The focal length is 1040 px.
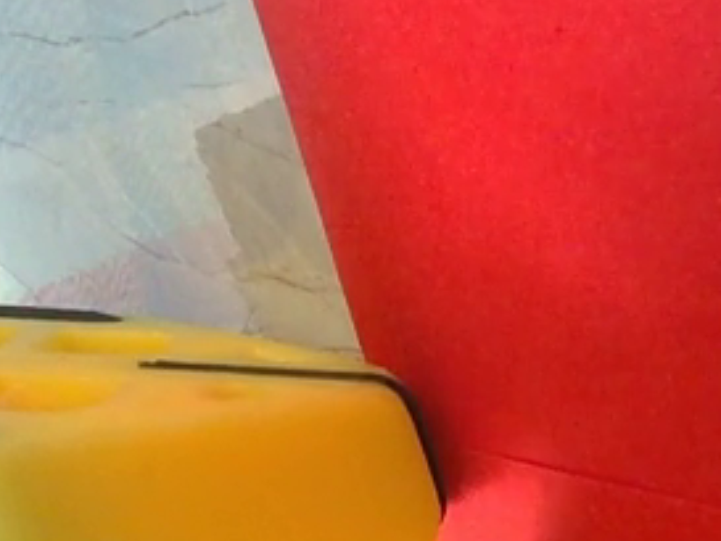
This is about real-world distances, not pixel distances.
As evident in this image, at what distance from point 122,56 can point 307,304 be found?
0.106 feet

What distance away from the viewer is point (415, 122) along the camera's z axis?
79mm

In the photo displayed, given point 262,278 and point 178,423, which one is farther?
point 262,278

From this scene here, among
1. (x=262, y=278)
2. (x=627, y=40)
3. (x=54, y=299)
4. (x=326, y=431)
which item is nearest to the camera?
(x=627, y=40)

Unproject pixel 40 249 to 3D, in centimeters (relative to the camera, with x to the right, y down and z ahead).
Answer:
(-4.2, -0.3, 14.6)

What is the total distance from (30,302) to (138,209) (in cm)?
4.4

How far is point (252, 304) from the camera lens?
110 mm

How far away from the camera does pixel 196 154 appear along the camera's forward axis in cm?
10.7

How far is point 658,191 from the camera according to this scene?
64 mm

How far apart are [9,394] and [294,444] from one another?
0.022m

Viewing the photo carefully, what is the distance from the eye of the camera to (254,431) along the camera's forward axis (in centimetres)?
7.9

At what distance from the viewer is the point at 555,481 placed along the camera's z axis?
0.083 metres

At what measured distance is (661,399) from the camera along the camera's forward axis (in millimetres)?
70

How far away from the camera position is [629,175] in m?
0.066

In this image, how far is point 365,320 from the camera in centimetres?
9.5

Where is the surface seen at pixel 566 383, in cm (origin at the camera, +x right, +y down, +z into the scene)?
(1.6, 0.9, 7.7)

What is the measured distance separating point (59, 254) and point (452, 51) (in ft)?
0.273

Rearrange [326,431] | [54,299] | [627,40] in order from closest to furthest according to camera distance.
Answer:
[627,40]
[326,431]
[54,299]

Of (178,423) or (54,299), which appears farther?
(54,299)

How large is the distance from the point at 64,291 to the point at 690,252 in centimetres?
10.1

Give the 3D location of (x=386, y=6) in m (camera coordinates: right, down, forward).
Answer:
(0.002, -0.019, 0.077)

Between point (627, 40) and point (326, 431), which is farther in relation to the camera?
point (326, 431)
